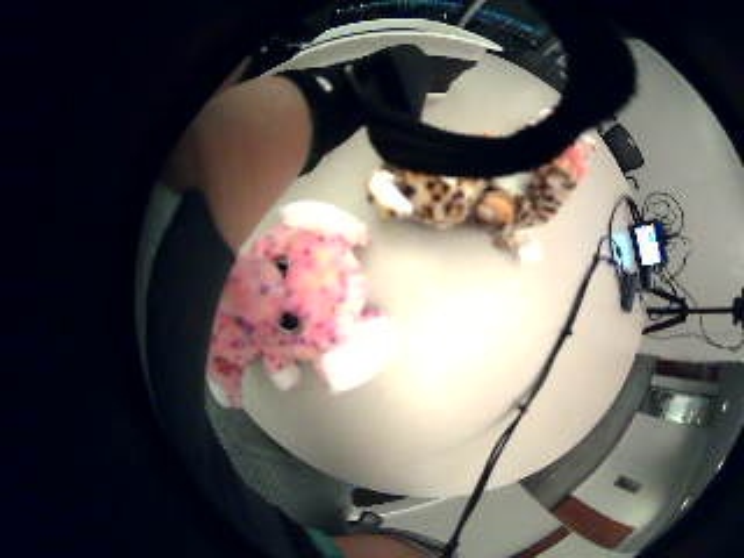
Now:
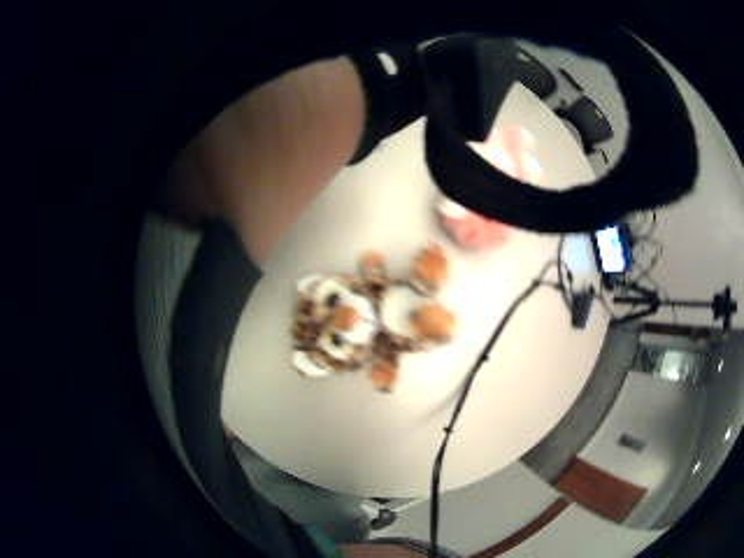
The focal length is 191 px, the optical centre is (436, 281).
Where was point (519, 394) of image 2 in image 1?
[583, 362]
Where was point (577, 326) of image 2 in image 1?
[624, 309]
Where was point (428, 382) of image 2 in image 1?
[512, 311]
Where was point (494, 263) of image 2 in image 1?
[564, 214]
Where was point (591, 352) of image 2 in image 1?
[632, 346]
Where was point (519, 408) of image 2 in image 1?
[581, 382]
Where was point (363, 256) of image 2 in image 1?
hidden
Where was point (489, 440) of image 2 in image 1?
[549, 421]
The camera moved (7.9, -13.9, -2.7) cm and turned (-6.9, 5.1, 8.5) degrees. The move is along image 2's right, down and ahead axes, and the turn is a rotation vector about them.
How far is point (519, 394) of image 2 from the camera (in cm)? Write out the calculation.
In image 1: (583, 362)
Lens distortion: too large to triangulate
Depth ~ 28.7 cm
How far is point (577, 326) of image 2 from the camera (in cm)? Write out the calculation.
In image 1: (624, 309)
Lens distortion: too large to triangulate
Depth ~ 33.5 cm
